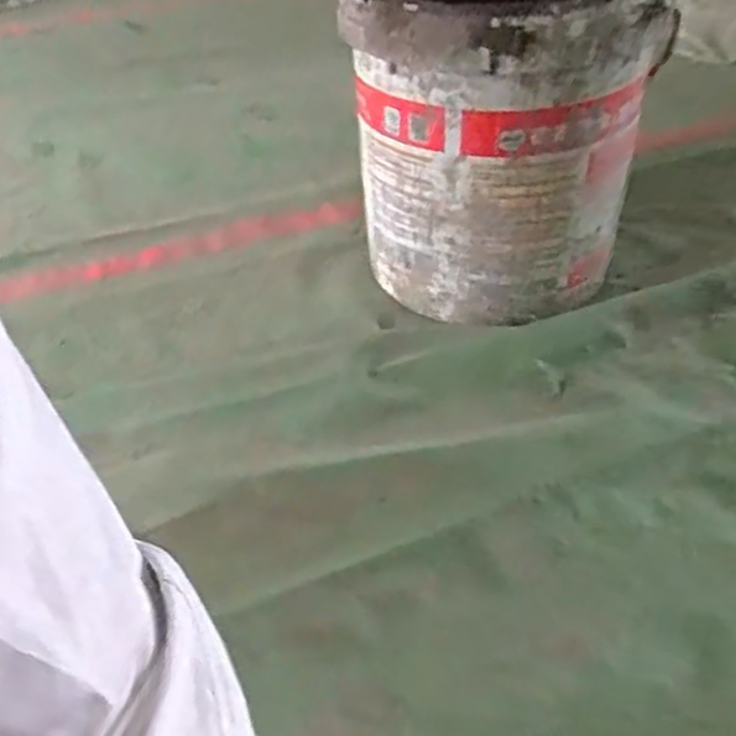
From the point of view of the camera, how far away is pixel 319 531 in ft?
2.246

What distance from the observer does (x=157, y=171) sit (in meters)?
1.247

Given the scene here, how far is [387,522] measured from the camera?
0.687 m

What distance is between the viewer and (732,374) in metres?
0.812

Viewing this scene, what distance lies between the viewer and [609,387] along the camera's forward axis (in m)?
0.818

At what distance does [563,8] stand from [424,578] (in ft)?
1.584

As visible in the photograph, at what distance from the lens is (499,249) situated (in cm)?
83.2

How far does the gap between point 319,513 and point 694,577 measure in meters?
0.297

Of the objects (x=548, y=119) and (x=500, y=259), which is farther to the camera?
(x=500, y=259)

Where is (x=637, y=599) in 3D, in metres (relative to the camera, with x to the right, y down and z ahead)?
(0.203, 0.174, 0.637)

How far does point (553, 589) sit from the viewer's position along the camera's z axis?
64.4 cm

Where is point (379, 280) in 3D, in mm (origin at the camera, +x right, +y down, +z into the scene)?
(13, -101, 946)

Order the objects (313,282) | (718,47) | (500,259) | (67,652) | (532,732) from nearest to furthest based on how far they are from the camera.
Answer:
(67,652), (532,732), (500,259), (313,282), (718,47)

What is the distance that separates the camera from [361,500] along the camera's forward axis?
0.708 metres

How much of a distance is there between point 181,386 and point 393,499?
248 mm

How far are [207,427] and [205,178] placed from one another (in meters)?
0.576

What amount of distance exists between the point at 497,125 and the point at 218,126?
69.5 centimetres

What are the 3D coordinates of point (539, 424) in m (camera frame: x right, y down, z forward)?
(0.157, 0.052, 0.764)

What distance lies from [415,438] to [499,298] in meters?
0.200

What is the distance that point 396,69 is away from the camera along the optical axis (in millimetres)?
736

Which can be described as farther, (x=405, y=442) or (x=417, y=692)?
(x=405, y=442)

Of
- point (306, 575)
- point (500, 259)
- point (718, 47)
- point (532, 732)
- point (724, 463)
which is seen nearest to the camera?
point (532, 732)

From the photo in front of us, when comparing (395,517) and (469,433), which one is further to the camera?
(469,433)
